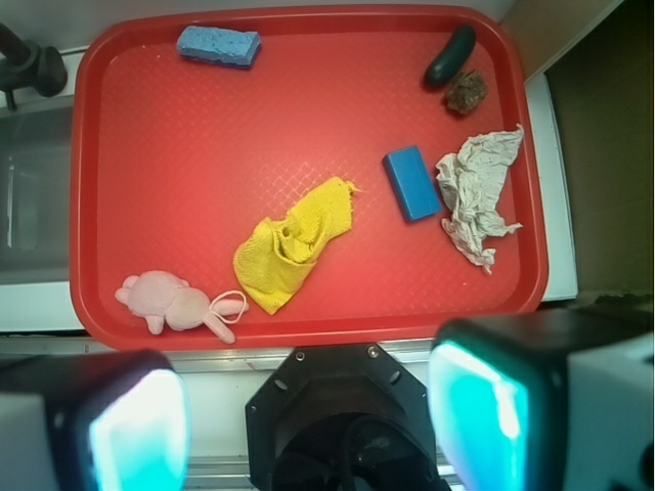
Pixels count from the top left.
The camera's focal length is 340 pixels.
The real width of the blue sponge is roughly 3 centimetres.
The estimated depth of the red tray from the camera is 31 centimetres.
As the crow flies, the blue sponge at pixel [217, 46] to the white paper at pixel [478, 193] is 27 centimetres.
Tip to tip, the blue sponge measures about 8 centimetres.
Measured in 3D, the distance from the pink plush bunny at pixel [169, 301] to the yellow woven cloth at pixel [292, 247] is 11 centimetres.
